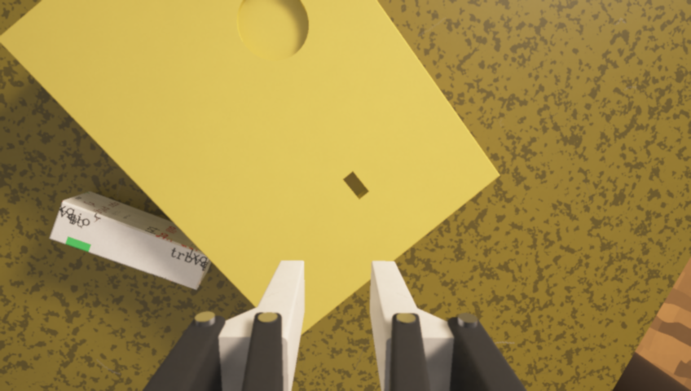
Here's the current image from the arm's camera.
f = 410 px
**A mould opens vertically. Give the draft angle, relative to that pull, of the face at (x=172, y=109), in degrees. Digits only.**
90

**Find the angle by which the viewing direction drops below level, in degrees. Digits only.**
77

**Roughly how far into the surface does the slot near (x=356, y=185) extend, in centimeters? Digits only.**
0.8

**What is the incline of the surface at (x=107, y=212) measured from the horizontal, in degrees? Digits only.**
90

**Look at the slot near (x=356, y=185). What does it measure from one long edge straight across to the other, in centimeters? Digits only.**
0.6

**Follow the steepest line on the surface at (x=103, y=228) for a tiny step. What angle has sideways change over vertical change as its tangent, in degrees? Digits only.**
90

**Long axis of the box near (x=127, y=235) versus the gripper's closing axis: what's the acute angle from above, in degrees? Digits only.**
23

